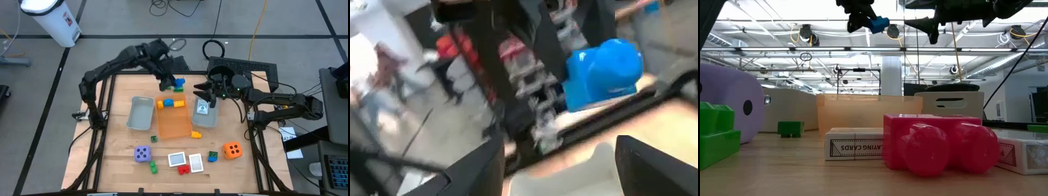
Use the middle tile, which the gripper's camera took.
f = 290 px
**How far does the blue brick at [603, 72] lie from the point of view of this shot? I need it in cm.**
15.3 cm

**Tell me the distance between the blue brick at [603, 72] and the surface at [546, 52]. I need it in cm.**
4.8 cm

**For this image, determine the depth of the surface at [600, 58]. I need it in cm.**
15.4 cm

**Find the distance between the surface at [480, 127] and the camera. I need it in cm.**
320.5 cm

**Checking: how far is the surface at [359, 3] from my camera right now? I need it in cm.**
421.8 cm

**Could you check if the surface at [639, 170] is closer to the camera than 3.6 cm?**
Nope

